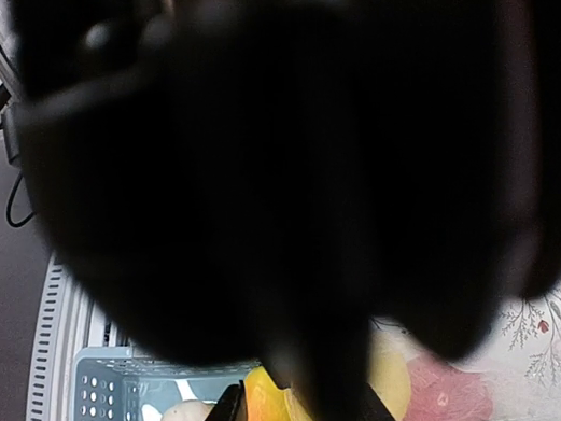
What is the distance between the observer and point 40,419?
12.68 inches

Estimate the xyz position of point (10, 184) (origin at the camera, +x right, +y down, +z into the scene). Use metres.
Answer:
(-0.487, -0.046, 0.537)

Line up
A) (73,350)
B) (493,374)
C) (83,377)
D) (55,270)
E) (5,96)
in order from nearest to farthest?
1. (83,377)
2. (493,374)
3. (73,350)
4. (55,270)
5. (5,96)

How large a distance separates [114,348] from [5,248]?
338 mm

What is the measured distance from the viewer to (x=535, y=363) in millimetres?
309

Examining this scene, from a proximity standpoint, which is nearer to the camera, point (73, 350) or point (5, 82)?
point (73, 350)

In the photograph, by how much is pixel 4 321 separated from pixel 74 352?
0.142m

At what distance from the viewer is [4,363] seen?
36.2cm

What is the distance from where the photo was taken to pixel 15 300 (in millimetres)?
411

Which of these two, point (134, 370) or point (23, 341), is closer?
point (134, 370)

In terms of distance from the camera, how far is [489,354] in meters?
0.325

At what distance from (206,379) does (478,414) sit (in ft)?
0.923

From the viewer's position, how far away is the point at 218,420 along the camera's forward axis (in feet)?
0.237

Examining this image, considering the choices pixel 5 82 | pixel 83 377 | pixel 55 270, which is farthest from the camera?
pixel 5 82

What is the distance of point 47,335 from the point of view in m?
0.381

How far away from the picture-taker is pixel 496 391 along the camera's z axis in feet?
0.993

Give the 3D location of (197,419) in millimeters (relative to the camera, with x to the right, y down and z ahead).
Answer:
(-73, 181, 278)

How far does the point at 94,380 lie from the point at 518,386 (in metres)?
0.432

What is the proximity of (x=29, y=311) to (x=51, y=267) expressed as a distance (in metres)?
0.069

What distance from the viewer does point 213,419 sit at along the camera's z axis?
73 mm

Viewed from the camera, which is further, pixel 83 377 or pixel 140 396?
pixel 140 396

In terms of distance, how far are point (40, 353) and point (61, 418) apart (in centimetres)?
8.9

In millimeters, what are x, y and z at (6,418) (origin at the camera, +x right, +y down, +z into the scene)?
(-346, 260, 321)
